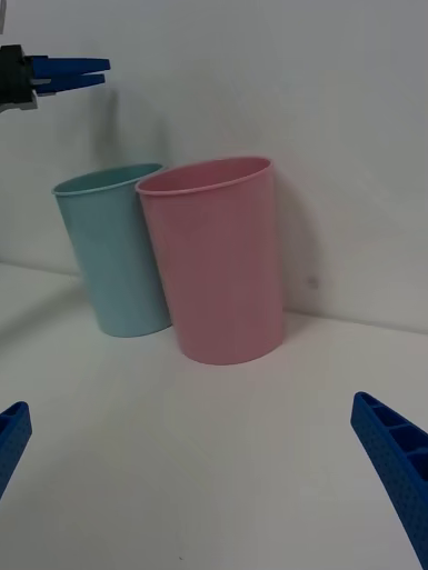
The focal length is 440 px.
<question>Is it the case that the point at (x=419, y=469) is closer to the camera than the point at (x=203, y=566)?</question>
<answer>Yes</answer>
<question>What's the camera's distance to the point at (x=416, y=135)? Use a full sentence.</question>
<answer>Looking through the camera, the point at (x=416, y=135) is about 45.4 cm away.</answer>
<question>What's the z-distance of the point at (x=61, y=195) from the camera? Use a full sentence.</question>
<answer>In this image, the depth of the point at (x=61, y=195) is roughly 54.9 cm.</answer>
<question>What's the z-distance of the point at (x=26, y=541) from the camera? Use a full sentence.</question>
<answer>From where the picture was taken, the point at (x=26, y=541) is about 35.4 cm away.</answer>
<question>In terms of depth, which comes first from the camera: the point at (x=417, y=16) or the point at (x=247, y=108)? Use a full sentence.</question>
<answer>Looking at the point at (x=417, y=16) and the point at (x=247, y=108), the camera sits closer to the point at (x=417, y=16).</answer>
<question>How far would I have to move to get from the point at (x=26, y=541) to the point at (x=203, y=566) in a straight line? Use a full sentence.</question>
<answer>A straight line from the point at (x=26, y=541) to the point at (x=203, y=566) would be 15.4 cm long.</answer>
